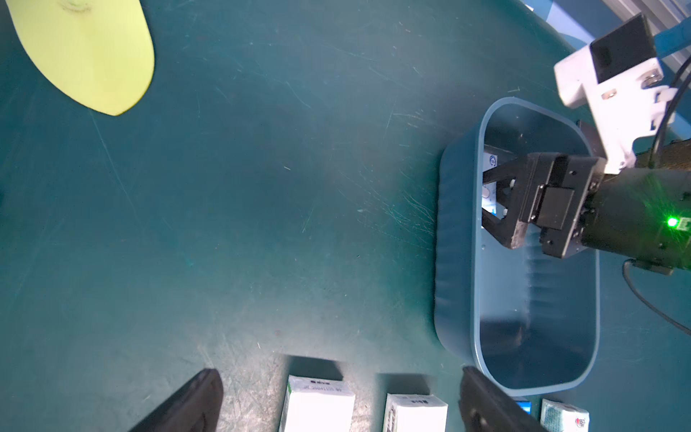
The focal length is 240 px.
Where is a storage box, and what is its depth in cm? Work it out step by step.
Pixel: (320, 401)
Opposite edges: (284, 403), (352, 411)
Size in pixels = √((352 − 284)² + (411 − 403)²) = 68 px
Physical size ≈ 5.3 cm
Depth = focal length × physical size / size in pixels = 240 × 5.3 / 68 = 18.7 cm
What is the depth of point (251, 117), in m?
0.204
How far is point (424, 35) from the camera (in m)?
0.270
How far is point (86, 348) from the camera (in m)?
0.162
